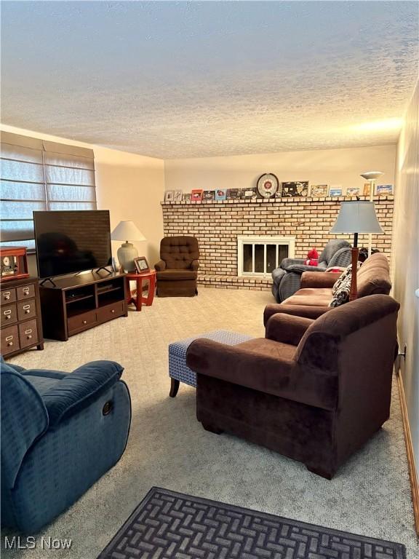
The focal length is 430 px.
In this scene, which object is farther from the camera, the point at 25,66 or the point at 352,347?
the point at 25,66

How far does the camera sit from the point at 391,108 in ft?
12.7

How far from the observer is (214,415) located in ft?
8.46

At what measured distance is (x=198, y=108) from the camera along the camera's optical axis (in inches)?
147

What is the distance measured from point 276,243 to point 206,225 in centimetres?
126

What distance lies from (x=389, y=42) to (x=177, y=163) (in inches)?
213

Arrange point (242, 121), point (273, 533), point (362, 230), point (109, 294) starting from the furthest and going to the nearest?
point (109, 294)
point (242, 121)
point (362, 230)
point (273, 533)

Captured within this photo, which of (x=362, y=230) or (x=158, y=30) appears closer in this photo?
(x=158, y=30)

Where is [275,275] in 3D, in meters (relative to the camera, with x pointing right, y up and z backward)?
(0.91, 0.06, -5.97)

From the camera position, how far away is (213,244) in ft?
24.7

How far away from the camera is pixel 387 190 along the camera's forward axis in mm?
6410

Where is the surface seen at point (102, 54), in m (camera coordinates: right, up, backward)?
(-0.61, 1.27, -2.44)

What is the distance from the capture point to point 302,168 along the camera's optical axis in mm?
6773

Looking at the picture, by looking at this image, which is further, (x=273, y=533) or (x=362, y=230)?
(x=362, y=230)

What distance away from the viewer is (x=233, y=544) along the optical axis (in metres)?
1.76

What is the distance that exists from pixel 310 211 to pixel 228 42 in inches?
187

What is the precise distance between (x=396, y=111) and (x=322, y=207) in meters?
2.74

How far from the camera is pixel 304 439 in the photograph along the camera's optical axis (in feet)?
7.21

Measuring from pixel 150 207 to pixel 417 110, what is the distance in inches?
195

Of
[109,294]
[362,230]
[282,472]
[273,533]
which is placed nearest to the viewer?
[273,533]

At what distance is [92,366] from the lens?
84.7 inches

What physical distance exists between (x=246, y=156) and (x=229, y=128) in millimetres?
2417

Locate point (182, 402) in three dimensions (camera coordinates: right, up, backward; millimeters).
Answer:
(-194, -878, -3080)
